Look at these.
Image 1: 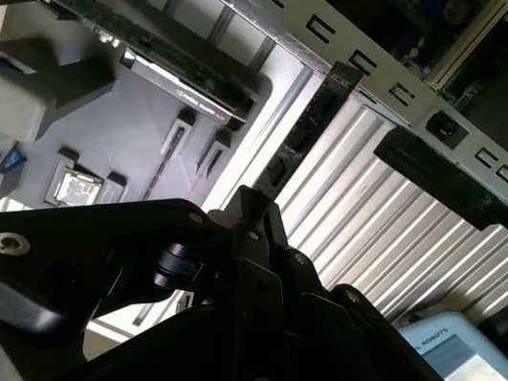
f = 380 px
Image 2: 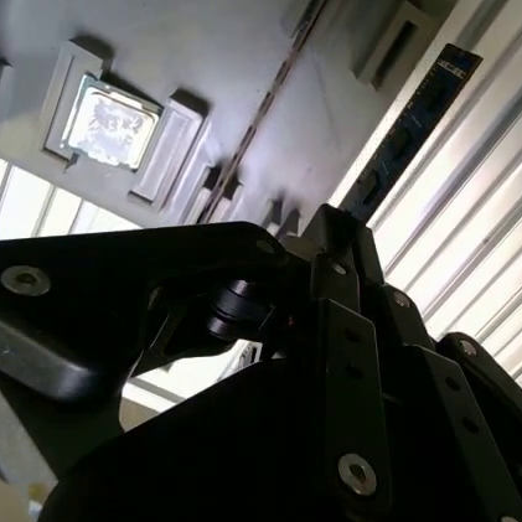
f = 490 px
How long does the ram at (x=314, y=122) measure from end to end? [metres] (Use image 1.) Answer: 0.055 m
